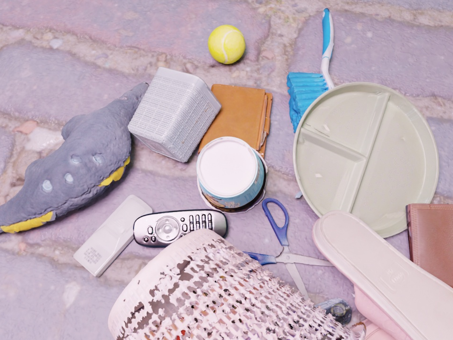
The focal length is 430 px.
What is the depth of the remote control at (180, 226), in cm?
63.0
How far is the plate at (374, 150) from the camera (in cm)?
63.4
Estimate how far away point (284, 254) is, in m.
0.615
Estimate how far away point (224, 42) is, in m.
0.720
